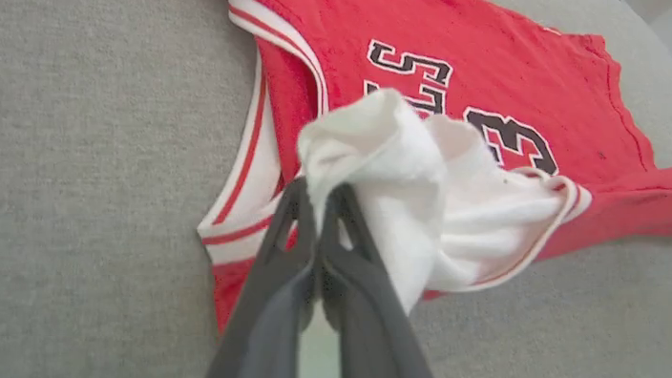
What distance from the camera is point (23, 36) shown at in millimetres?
192

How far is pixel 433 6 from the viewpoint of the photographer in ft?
1.180

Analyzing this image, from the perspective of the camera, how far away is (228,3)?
0.257 metres

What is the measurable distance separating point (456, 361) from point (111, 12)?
9.71 inches

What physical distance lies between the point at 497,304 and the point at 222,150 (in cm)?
17.4

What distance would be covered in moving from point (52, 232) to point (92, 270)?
0.069ft

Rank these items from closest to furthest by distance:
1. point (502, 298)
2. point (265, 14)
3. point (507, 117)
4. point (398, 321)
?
point (398, 321) < point (265, 14) < point (502, 298) < point (507, 117)

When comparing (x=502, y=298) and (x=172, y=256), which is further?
(x=502, y=298)

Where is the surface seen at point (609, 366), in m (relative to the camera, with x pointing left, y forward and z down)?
(-0.171, 0.308, 0.111)

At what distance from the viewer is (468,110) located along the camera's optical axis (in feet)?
1.048

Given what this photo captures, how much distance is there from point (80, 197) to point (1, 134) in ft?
0.131

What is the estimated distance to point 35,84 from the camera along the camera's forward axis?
187 millimetres

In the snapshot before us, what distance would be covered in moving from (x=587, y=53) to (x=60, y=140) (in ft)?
1.469

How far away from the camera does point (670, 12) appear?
6.975 feet

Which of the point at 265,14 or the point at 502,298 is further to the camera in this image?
the point at 502,298

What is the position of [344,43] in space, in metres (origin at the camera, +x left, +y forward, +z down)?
(-0.005, 0.284, -0.090)

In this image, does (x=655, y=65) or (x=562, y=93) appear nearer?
(x=562, y=93)

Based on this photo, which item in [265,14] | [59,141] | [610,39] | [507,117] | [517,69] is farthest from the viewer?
[610,39]

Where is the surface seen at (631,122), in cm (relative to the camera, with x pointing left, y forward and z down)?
(-26.6, 43.4, -6.1)

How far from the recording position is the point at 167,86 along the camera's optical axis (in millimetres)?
216

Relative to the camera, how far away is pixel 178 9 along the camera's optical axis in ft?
0.784

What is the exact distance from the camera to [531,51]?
0.398m

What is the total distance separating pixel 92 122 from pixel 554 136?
1.036ft
